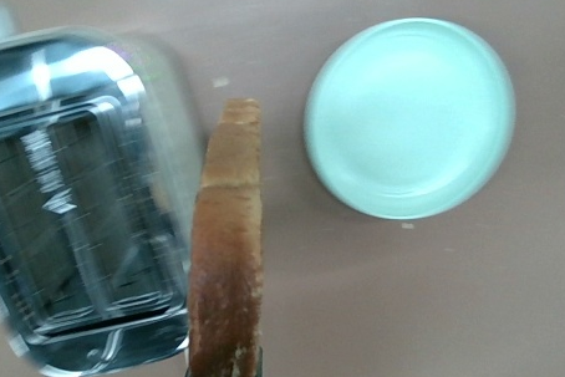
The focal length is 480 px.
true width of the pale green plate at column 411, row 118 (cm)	21
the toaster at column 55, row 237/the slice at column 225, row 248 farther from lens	toaster
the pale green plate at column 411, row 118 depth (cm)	49
